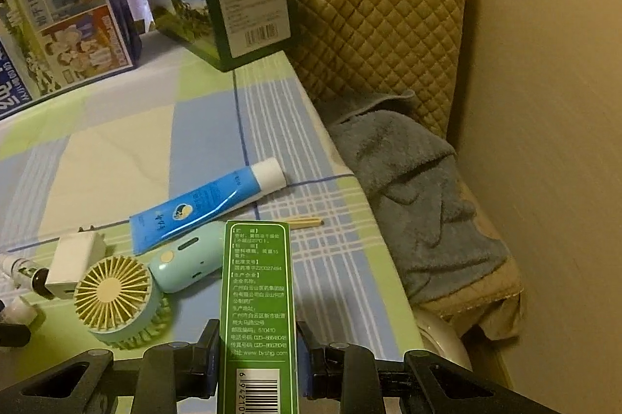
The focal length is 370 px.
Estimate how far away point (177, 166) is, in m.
0.349
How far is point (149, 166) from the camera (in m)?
0.356
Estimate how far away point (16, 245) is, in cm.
32.4
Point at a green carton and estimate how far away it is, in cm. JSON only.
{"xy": [261, 324], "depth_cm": 12.7}
